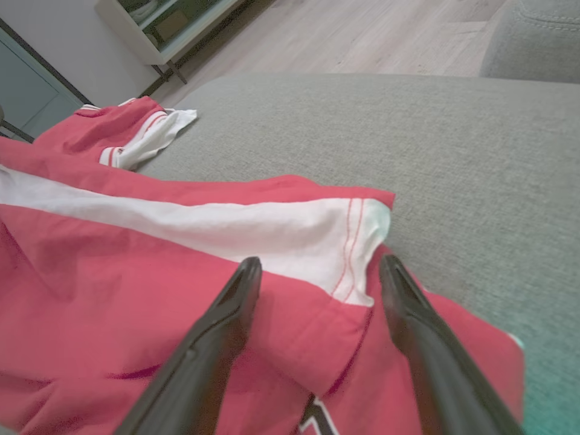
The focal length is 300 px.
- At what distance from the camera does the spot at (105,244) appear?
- About 0.187 meters from the camera.
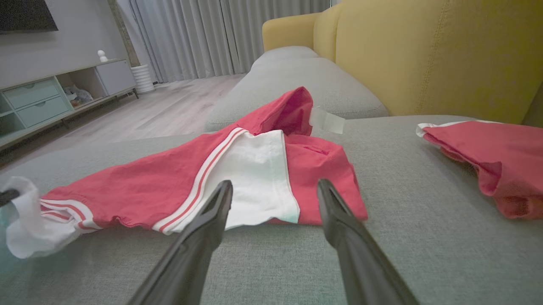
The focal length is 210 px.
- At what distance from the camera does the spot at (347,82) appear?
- About 0.755 meters from the camera.
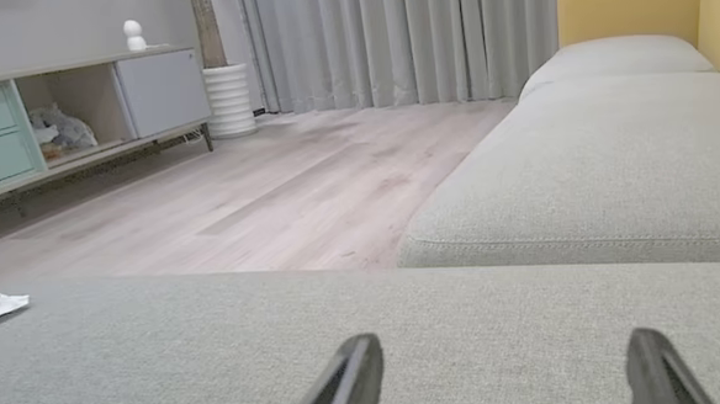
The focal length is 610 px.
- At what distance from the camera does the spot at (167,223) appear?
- About 2.187 meters from the camera.
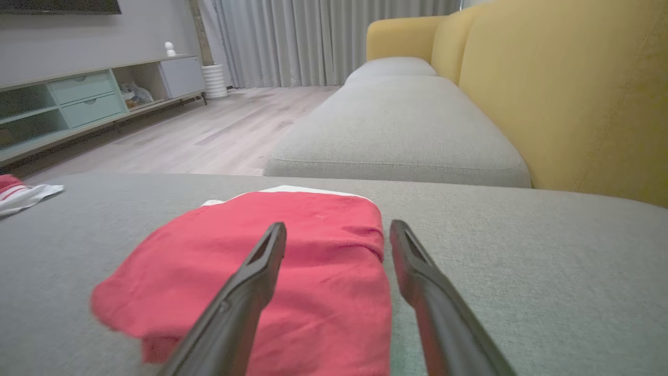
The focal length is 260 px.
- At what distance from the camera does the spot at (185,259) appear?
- About 0.156 meters from the camera.
